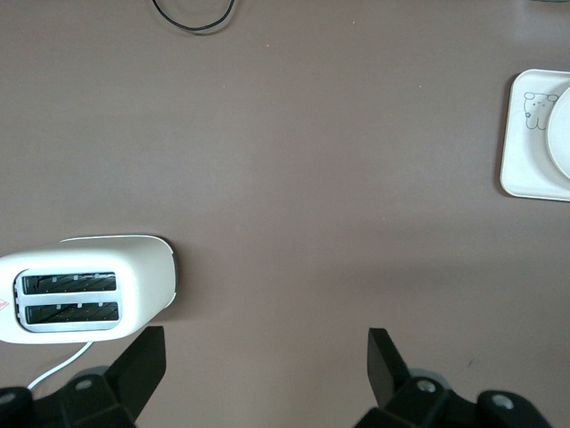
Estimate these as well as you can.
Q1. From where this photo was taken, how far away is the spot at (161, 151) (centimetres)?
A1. 61.2 centimetres.

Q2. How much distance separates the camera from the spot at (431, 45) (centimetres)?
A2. 60.3 centimetres.

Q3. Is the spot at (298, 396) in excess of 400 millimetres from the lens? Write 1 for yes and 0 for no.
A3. 1

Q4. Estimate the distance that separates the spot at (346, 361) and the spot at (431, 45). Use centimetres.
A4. 58.6 centimetres.

